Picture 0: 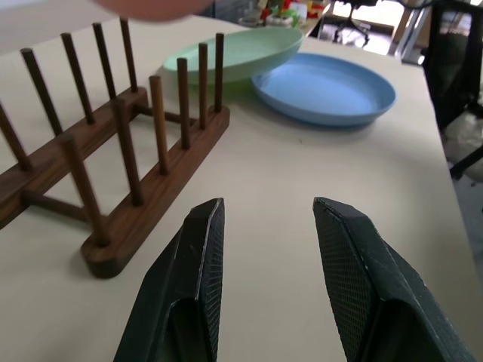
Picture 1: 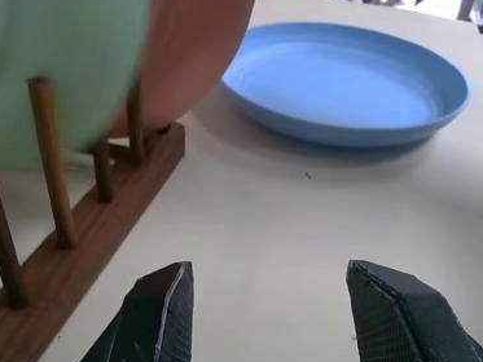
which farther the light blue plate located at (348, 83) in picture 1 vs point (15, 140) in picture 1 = light blue plate located at (348, 83) in picture 1
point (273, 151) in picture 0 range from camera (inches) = 12.5
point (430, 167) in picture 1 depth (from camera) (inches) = 14.2
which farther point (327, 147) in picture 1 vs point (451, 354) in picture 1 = point (327, 147) in picture 1
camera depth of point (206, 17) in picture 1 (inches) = 10.6
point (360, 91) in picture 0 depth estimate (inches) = 17.7
